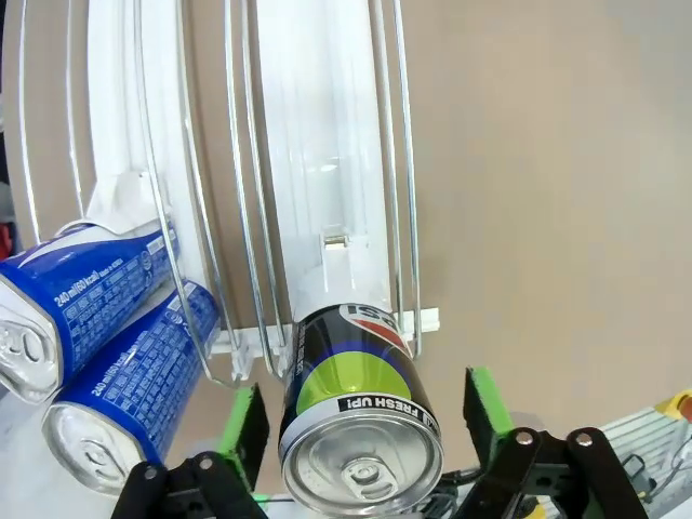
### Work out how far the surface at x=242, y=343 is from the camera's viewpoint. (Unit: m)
0.254

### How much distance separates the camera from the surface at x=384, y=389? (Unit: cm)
11.9

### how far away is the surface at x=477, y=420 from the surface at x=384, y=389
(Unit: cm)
3.4

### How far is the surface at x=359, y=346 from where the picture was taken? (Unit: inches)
5.6

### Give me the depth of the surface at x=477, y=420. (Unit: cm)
11.9

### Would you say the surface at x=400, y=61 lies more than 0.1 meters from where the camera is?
yes

